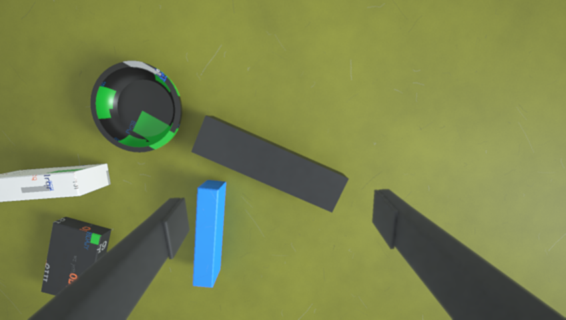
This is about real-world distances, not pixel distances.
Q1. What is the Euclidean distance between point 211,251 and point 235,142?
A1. 3.6 inches

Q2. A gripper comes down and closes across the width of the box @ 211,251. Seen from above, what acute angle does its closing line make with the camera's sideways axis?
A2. 5 degrees

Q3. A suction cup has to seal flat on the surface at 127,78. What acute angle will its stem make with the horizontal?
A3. 42 degrees

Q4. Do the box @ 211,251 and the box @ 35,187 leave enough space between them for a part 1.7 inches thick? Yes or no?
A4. Yes

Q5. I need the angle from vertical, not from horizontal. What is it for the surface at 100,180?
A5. 0 degrees

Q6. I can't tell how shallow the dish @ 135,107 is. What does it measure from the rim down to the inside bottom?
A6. 0.6 inches

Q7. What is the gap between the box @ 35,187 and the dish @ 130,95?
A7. 1.0 inches

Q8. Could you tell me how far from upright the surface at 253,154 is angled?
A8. 90 degrees

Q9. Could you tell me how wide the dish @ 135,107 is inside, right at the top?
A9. 2.5 inches

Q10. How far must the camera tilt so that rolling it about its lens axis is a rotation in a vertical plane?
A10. 81 degrees

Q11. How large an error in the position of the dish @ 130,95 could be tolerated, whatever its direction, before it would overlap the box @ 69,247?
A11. 3.2 inches

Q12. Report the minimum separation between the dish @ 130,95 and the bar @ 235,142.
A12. 0.7 inches

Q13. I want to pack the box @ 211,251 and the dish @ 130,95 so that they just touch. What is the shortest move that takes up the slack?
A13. 1.7 inches

